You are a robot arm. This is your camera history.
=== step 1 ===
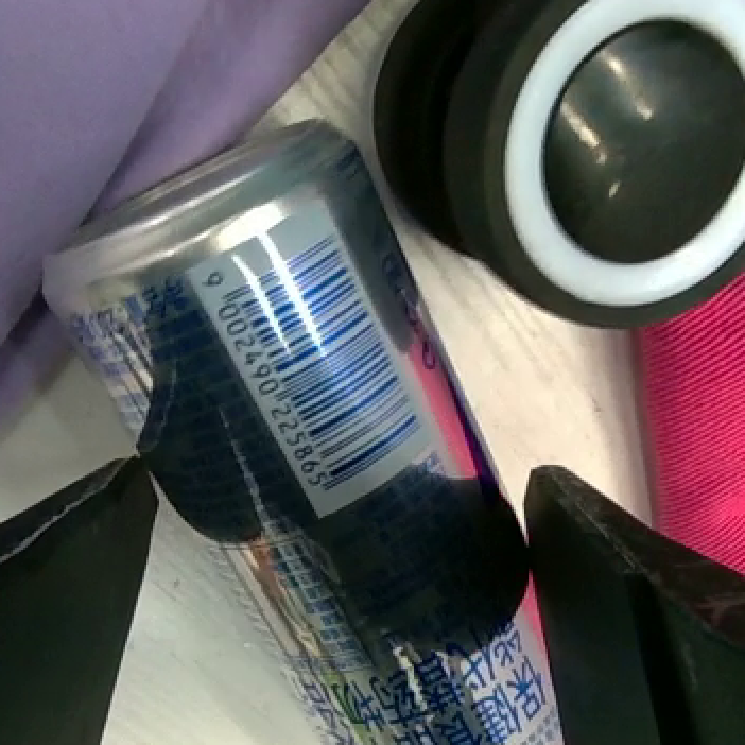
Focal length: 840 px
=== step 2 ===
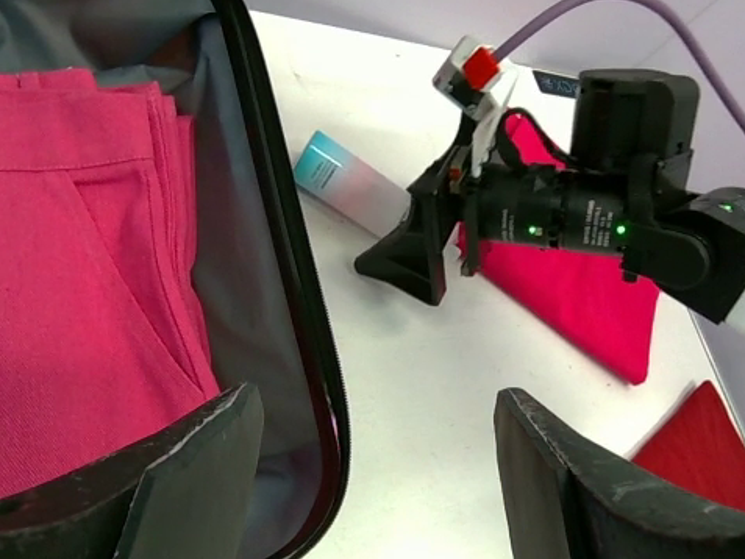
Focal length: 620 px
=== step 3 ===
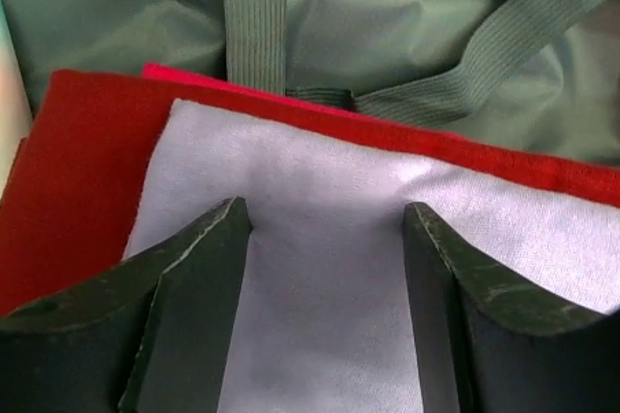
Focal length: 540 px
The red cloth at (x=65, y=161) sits 7.4 centimeters from the gripper's fingertips.
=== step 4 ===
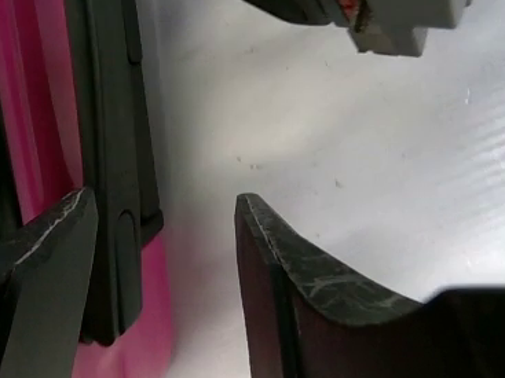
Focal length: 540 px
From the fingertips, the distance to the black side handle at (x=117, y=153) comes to 2.5 centimeters.
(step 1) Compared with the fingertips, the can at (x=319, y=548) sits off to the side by 0.1 centimeters to the left.
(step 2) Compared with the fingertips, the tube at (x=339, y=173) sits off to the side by 4.2 centimeters to the left.
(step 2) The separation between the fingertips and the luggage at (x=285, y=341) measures 20.1 centimeters.
